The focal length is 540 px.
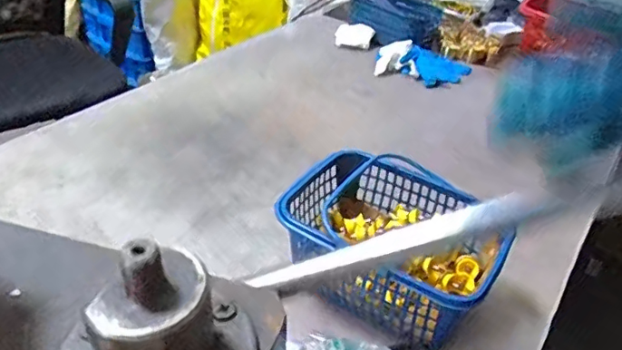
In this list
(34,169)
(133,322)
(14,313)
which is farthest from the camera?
(34,169)

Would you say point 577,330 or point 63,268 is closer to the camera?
point 63,268

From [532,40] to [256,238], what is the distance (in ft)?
2.948

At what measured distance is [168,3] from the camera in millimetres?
1720

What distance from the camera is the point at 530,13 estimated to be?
1.212 m

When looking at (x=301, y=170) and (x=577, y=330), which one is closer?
(x=301, y=170)

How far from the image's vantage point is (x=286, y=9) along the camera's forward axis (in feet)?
5.339

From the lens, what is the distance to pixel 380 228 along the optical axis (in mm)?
638

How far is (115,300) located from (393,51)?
3.498 ft

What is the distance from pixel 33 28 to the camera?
5.145ft

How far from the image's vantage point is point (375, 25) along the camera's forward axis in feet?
4.233

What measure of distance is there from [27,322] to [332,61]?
3.307ft

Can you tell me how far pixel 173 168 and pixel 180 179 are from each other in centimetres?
2.8

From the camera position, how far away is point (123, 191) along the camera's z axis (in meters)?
0.768

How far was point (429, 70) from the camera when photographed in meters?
1.127

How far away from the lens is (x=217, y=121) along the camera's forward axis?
90.5 cm

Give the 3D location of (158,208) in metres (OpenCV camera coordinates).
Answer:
(-0.207, 0.045, 0.749)

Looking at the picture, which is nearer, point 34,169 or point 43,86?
point 34,169

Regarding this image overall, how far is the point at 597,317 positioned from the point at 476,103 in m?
0.690

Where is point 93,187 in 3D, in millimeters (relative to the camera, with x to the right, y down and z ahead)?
(-301, 17, 768)

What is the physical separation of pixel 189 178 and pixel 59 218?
0.177 metres

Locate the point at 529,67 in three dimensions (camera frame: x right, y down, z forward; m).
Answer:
(0.502, -0.248, 1.234)

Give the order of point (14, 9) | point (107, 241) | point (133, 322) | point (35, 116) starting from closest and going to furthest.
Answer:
point (133, 322) → point (107, 241) → point (35, 116) → point (14, 9)
